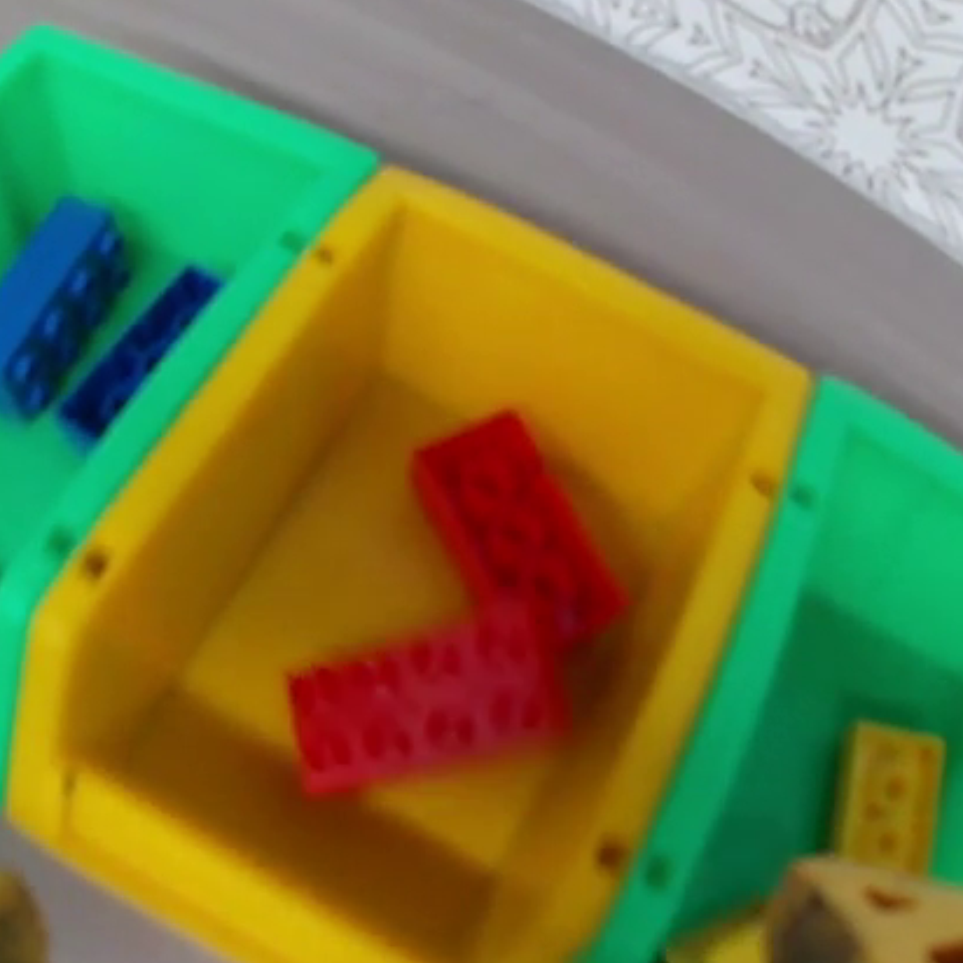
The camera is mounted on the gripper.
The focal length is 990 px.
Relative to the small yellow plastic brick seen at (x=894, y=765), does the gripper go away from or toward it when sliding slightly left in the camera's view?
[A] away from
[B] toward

[A] away from

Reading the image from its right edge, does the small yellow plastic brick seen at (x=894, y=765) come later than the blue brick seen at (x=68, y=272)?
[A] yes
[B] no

[B] no

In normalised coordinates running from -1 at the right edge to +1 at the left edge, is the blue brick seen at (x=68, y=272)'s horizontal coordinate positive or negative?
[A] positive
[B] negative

[A] positive

